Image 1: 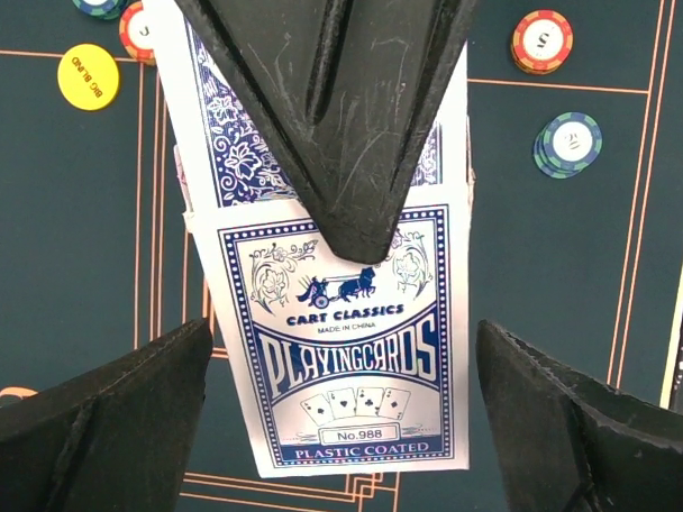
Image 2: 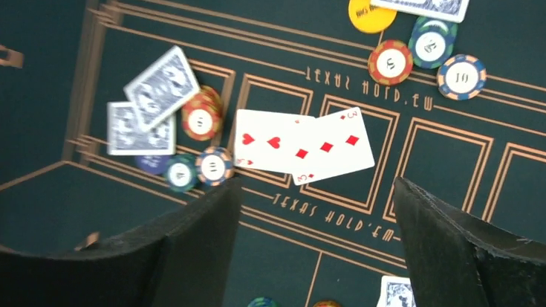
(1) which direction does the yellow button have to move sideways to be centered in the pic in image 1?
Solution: Right.
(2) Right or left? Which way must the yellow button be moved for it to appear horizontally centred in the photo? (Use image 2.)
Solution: Left.
